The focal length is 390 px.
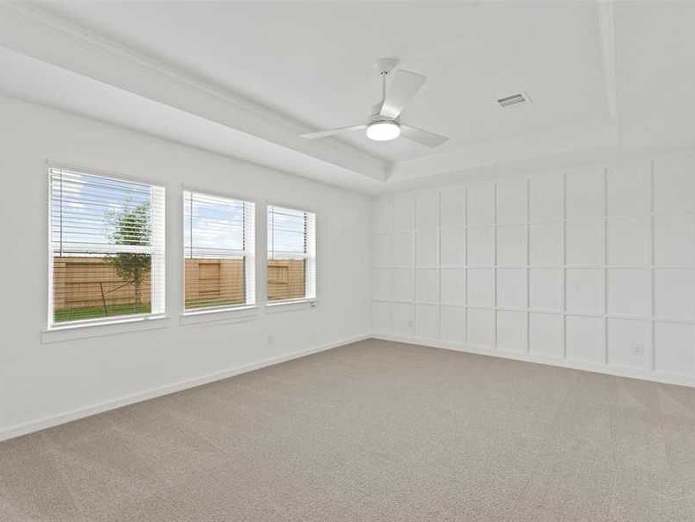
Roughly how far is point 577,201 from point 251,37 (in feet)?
14.2

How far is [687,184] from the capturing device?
4.38 m

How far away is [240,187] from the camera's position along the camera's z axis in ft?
15.4

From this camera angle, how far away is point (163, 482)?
2342mm

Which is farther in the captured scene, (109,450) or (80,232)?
(80,232)

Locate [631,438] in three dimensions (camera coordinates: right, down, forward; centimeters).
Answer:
(212, 132, 302)

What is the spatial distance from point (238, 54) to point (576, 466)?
3627mm

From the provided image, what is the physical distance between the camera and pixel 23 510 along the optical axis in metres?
2.06

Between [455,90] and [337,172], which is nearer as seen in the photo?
[455,90]

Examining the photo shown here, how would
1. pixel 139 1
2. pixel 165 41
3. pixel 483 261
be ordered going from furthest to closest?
pixel 483 261 > pixel 165 41 > pixel 139 1

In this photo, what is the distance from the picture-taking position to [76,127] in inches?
129

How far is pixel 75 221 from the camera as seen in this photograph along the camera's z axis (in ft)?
10.9

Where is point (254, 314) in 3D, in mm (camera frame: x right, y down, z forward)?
(-1177, 671, 4913)

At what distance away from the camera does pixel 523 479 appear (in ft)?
7.97

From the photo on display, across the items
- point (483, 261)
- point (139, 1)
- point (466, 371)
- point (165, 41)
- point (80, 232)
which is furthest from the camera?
point (483, 261)

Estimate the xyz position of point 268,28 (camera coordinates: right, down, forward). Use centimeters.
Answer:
(-52, -150, 253)

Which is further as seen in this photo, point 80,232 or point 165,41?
point 80,232

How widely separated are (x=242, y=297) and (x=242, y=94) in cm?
241

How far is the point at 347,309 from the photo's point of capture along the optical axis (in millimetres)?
6496

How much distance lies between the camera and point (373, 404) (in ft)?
12.2

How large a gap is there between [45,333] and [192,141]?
85.0 inches

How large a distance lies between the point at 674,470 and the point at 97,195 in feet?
15.8

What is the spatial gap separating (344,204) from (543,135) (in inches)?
117
